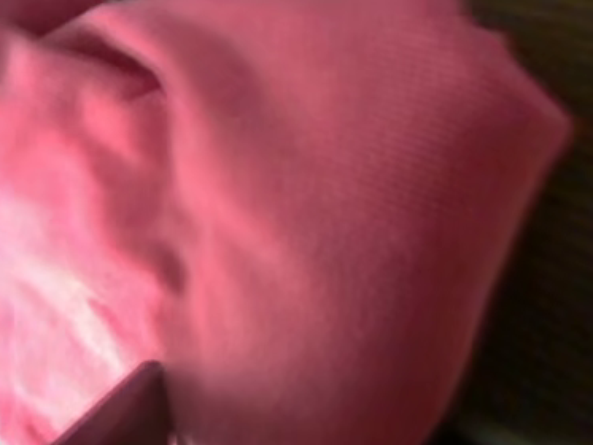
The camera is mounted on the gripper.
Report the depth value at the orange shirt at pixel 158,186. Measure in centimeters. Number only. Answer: 9.7
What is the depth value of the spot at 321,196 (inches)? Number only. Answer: 3.1
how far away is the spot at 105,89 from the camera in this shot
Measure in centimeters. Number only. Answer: 10.0
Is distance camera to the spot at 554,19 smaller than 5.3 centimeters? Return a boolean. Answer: false
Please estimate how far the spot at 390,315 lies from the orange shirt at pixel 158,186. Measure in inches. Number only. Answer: 1.9
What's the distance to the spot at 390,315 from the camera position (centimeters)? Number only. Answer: 7.5
